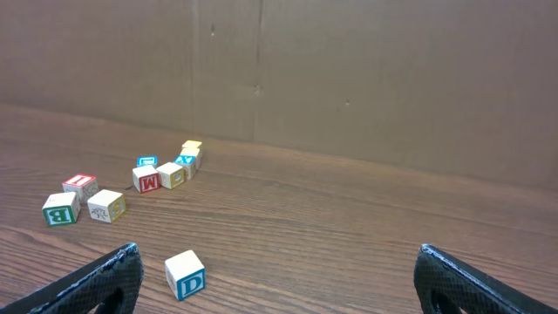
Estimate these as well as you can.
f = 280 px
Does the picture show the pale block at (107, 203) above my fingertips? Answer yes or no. Yes.
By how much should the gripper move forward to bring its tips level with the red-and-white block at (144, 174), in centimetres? Along the tool axis, the red-and-white block at (144, 174) sits beyond the tool tip by 30.7 centimetres.
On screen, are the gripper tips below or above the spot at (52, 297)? The gripper tips appear above the spot at (52, 297) in the image.
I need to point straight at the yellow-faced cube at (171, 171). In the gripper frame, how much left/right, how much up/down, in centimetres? To center the yellow-faced cube at (171, 171) on the tool axis, the gripper moves 16.8 centimetres to the left and 13.5 centimetres down.
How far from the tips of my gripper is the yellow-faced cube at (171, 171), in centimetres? The yellow-faced cube at (171, 171) is located 38.7 centimetres from the end effector's fingertips.
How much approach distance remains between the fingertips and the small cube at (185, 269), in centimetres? Measured along the approach axis, the fingertips are short of the small cube at (185, 269) by 13.3 centimetres.
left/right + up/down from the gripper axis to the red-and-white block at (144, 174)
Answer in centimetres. In the gripper frame, pointing the fingers straight at the red-and-white block at (144, 174) calls for a shift of 20.4 centimetres to the left and 13.3 centimetres down.
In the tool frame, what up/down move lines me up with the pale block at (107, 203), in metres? The up/down offset of the pale block at (107, 203) from the tool axis, in the gripper frame, is 0.134 metres down.
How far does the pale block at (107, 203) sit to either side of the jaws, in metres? I need to move sideways to line up with the pale block at (107, 203), and the move is 0.218 metres to the left.
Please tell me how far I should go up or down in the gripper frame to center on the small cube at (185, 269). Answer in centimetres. The up/down offset of the small cube at (185, 269) from the tool axis, in the gripper's frame, is 14.5 centimetres down.
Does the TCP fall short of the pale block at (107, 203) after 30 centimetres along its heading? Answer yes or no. No.
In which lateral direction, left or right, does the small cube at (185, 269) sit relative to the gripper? Relative to my fingers, the small cube at (185, 269) is on my left.
